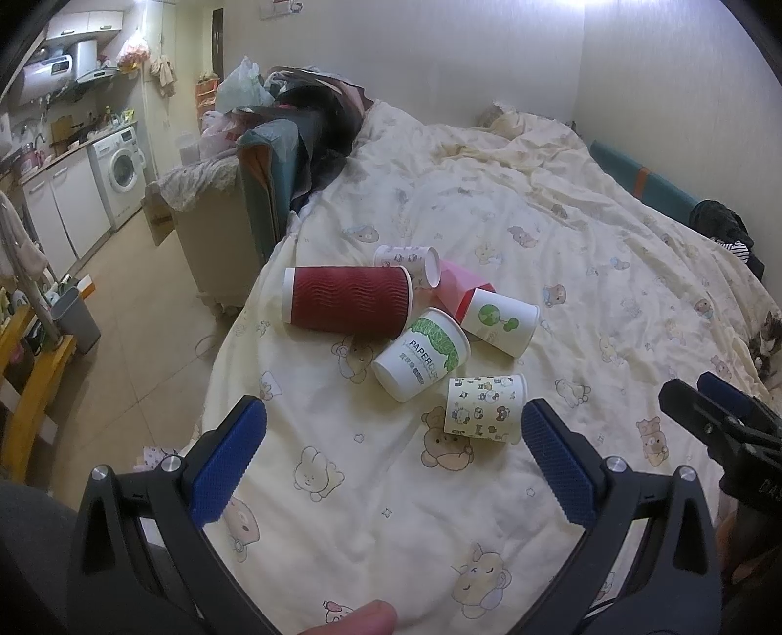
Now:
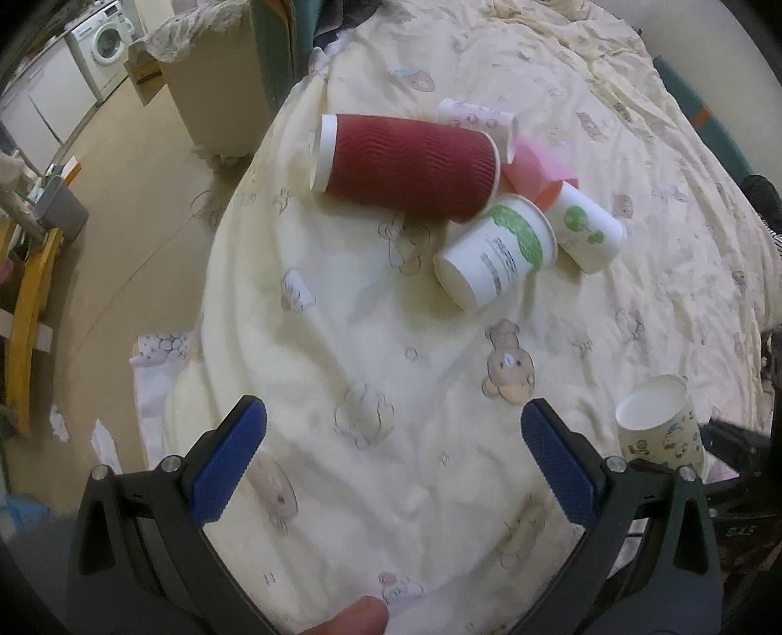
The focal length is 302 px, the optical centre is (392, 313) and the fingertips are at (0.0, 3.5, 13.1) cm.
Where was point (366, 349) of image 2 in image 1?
[321, 429]
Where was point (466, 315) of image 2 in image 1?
[403, 407]
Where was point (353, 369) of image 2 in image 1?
[310, 441]
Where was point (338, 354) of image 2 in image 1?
[298, 430]
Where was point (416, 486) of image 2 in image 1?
[363, 534]
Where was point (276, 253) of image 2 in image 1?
[257, 363]
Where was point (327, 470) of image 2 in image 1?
[285, 511]
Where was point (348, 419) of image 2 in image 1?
[304, 477]
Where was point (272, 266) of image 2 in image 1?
[254, 372]
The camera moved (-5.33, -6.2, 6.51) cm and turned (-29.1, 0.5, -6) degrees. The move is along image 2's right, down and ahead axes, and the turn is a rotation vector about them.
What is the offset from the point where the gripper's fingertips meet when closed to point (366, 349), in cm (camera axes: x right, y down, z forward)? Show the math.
Match in image 1: (321, 429)
Lens distortion: too large to triangulate
Depth ≈ 20.9 cm
Right of the camera = (x - centre x) * depth / focal length = (366 - 392) * 20.9 / 302 = -1.8 cm
Down from the camera = (y - centre y) * depth / focal length = (349 - 313) * 20.9 / 302 = 2.5 cm
Offset = (right, down, depth) - fingertips = (-1.8, 2.5, 20.9) - (0.0, 3.5, 13.1) = (-1.8, -1.0, 7.8) cm
If I closed now, would that point be between the fingertips? no
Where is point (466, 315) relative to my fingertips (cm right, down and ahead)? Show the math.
Match in image 1: (403, 407)
Lens distortion: small
Without the rotation = (403, 407) rotated by (29.1, -0.5, 6) degrees = (398, 251)
Shift in x = 398 - 466 = -68 px
Pixels from centre = 398 - 392 = 6 px
Depth = (focal length * move right - pixels from centre * move ahead) / shift = (302 * (-5.33) - 6 * 6.51) / (-68) = (-1609.66 - 39.06) / (-68) = -1648.72 / (-68) = 24.2 cm
Right of the camera = (x - centre x) * depth / focal length = (466 - 392) * 24.2 / 302 = 5.9 cm
Down from the camera = (y - centre y) * depth / focal length = (315 - 313) * 24.2 / 302 = 0.2 cm
Offset = (right, down, depth) - fingertips = (5.9, 0.2, 24.2) - (0.0, 3.5, 13.1) = (5.9, -3.3, 11.1) cm
If I closed now, would that point be between the fingertips? no
